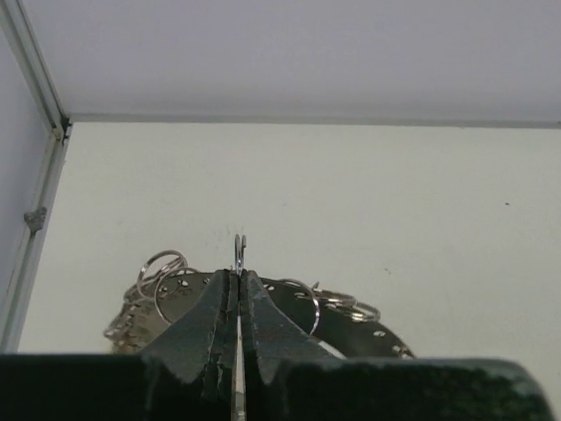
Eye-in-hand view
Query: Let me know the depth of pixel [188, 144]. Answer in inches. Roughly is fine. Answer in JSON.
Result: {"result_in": 29}
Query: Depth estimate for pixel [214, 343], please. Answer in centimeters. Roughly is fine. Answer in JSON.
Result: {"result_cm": 8}
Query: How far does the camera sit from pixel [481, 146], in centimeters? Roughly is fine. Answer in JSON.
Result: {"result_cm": 79}
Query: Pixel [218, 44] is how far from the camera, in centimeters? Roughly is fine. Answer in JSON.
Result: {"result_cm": 67}
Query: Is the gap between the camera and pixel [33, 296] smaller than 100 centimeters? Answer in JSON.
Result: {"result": true}
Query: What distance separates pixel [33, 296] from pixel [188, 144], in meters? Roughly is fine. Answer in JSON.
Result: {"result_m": 0.34}
